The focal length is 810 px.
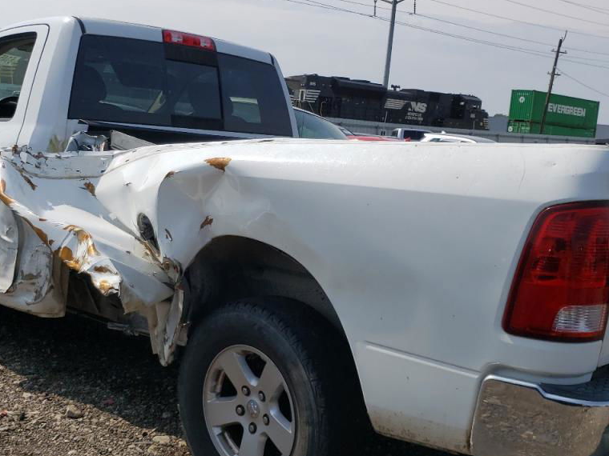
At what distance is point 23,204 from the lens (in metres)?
3.80

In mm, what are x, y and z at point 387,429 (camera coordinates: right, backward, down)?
(270, -2613, 657)

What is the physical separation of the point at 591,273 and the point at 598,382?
360 millimetres

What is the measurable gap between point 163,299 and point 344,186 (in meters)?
0.98

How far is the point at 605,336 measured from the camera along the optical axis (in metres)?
2.35

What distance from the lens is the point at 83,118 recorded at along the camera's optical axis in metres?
4.22

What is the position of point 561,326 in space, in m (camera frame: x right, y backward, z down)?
(0.73, -2.29, 0.28)

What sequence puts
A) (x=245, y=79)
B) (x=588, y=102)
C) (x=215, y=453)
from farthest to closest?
(x=588, y=102) → (x=245, y=79) → (x=215, y=453)

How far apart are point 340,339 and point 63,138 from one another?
2041mm

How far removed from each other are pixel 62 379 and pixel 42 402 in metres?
0.32

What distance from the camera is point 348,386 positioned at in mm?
2778

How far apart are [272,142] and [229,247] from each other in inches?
18.5

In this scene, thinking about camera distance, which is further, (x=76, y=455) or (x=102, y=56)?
(x=102, y=56)

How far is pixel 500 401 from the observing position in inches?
91.6

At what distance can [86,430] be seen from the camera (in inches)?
149

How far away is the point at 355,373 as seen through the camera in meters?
2.82

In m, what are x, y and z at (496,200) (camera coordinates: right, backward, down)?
(0.55, -2.35, -0.08)

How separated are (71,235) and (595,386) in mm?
2256

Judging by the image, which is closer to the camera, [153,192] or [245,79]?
[153,192]

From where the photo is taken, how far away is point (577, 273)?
2276 mm

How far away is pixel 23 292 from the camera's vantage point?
3.97m

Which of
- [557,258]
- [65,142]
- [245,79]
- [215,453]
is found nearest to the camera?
[557,258]
